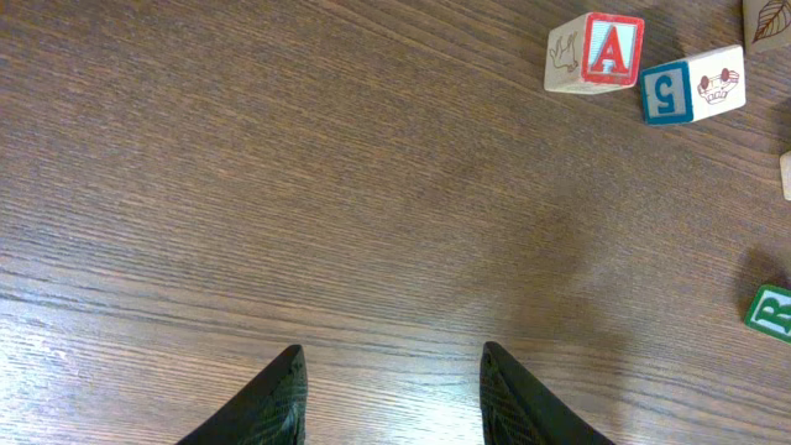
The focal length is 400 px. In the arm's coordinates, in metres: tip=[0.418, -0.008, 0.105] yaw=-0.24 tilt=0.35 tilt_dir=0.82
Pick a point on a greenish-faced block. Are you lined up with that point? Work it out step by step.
Greenish-faced block: at (768, 319)
Going straight down, the gripper lands at: (354, 256)
Offset right in the image ≈ 0.260 m
Offset up in the image ≈ -0.045 m
Image right, in the arm's axes = (cos(yaw), sin(yaw)) = (cos(-0.24), sin(-0.24)) = (0.971, -0.238)
Image up, in the arm's axes = (-sin(yaw), cos(yaw)) = (0.238, 0.971)
Move = offset right * image right + offset up * image up = 0.260 * (0.971, -0.238) + (-0.045) * (0.238, 0.971) = (0.242, -0.106) m
Target = tip + move = (0.418, -0.008) + (0.242, -0.106) = (0.660, -0.114) m
Distance to move = sqrt(0.242^2 + (-0.106)^2) = 0.264 m
Lined up (within 0.02 m)? 0.264 >= 0.02, so no
